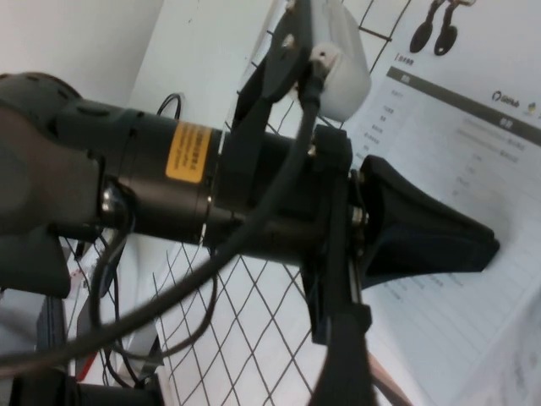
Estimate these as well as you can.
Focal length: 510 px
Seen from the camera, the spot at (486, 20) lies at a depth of 31.3cm.
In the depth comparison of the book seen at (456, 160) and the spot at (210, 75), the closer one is the book seen at (456, 160).
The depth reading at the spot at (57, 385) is 50.8cm.
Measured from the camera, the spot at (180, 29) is 91.6cm away.
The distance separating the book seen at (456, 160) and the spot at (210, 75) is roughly 49.8cm.
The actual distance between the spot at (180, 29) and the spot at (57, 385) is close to 64.5cm.
